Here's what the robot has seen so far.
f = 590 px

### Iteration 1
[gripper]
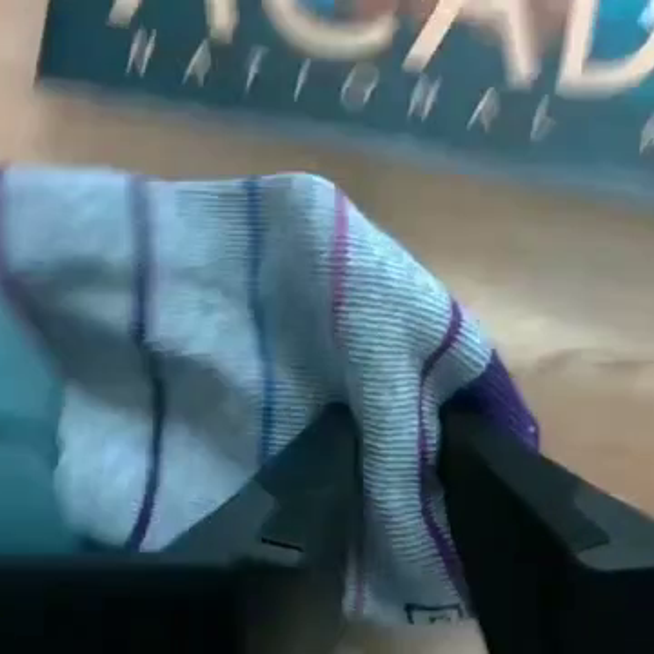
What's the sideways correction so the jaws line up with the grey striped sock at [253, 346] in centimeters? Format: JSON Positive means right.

{"right_cm": -3}


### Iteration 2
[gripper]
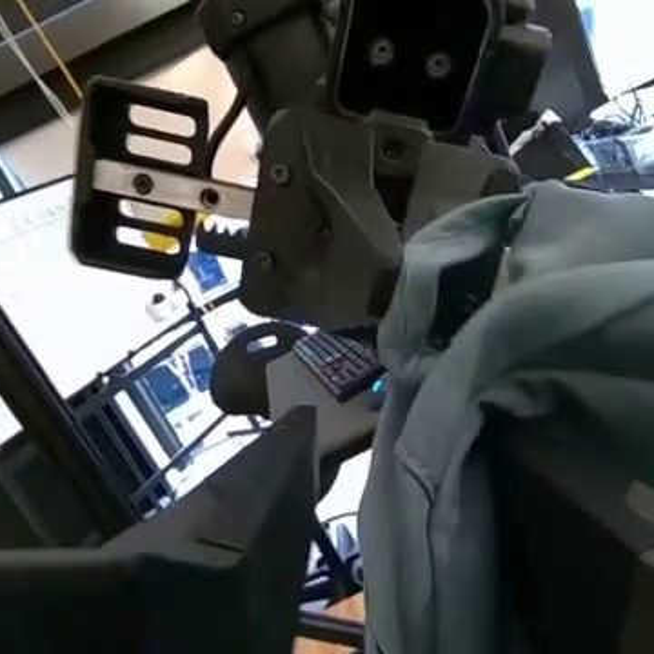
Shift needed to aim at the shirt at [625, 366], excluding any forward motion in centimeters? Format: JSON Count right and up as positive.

{"right_cm": 3, "up_cm": 2}

